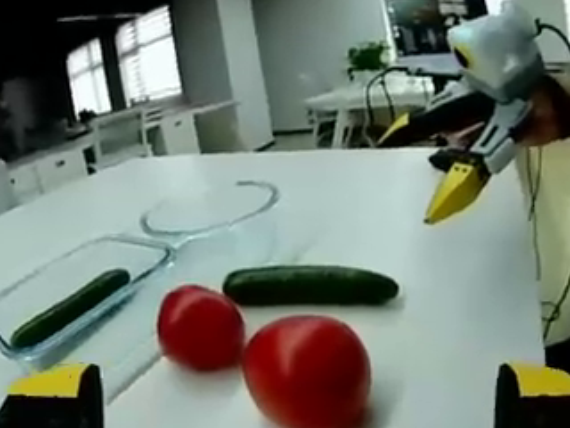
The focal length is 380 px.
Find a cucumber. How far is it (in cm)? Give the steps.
Pixel: (287, 284)
Opposite edges: (223, 286), (398, 286)
Size in pixels = 398 - 223 = 175 px
Physical size ≈ 15.5 cm
Depth = focal length * physical size / size in pixels = 380 * 15.5 / 175 = 33.7 cm
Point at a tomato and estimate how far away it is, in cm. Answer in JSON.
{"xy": [307, 366], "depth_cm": 17.3}
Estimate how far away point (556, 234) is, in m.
1.690
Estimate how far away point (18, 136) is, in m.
3.048
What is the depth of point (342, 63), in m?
4.538
